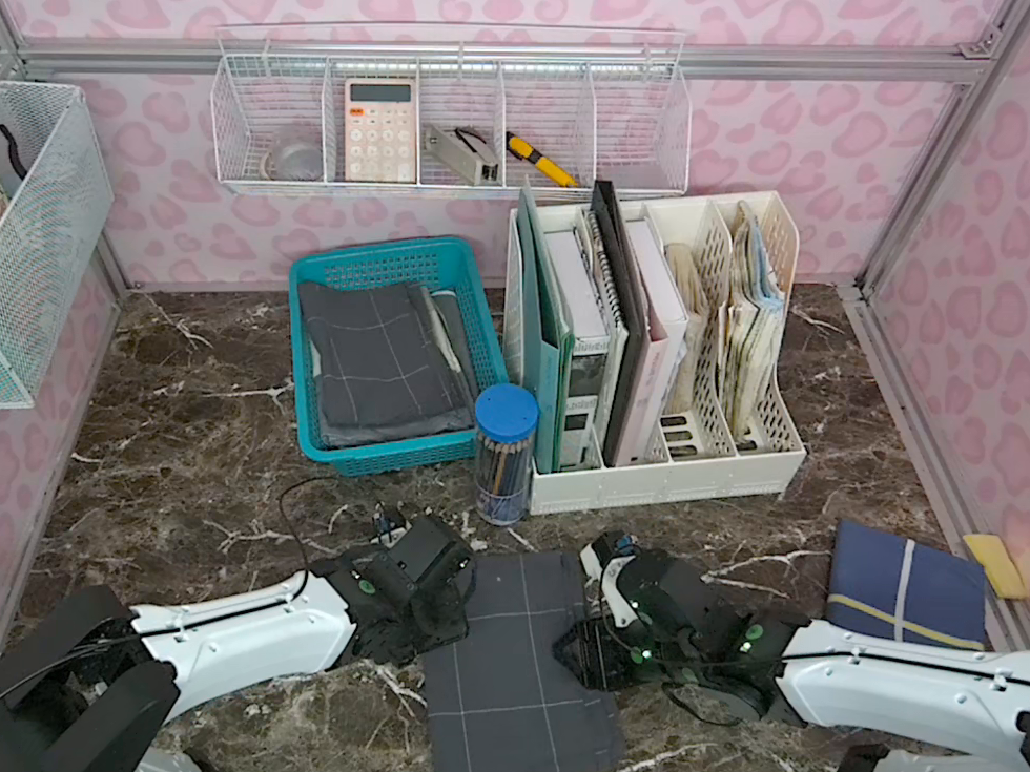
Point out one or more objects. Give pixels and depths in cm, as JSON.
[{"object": "beige grey folded pillowcase", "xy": [446, 309], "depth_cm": 115.6}, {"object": "navy blue folded pillowcase", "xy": [882, 579], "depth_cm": 91.4}, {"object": "white calculator", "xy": [380, 117], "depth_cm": 96.4}, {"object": "yellow sponge", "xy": [990, 550], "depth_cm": 97.9}, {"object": "teal plastic basket", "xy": [335, 265], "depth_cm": 114.0}, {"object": "black folder", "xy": [627, 285], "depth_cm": 80.3}]
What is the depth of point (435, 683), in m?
0.84
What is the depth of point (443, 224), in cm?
119.2
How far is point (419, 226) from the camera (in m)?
1.20
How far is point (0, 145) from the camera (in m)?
0.91
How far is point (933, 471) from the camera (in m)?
1.03
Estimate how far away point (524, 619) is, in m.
0.88
